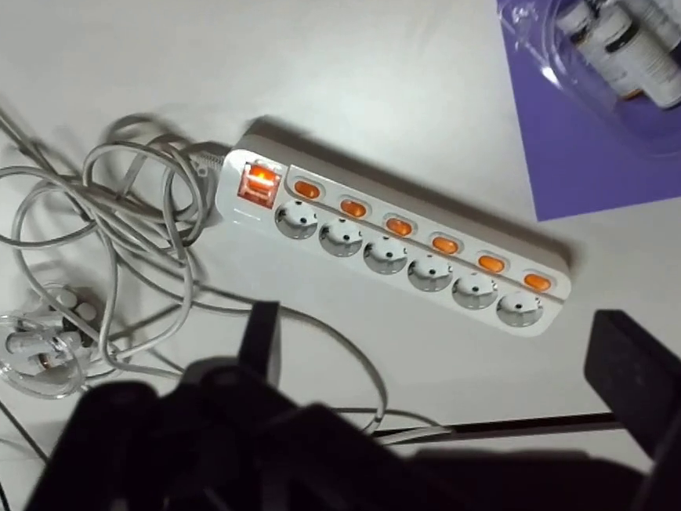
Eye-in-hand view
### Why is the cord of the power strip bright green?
The cord isn't bright green; it is a pale grey or white.

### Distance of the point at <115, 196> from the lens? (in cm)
56.6

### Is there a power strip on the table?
Yes, there is.

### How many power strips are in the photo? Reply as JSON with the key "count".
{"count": 1}

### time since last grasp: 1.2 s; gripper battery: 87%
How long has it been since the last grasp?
It has been 1.2 s since the last grasp.

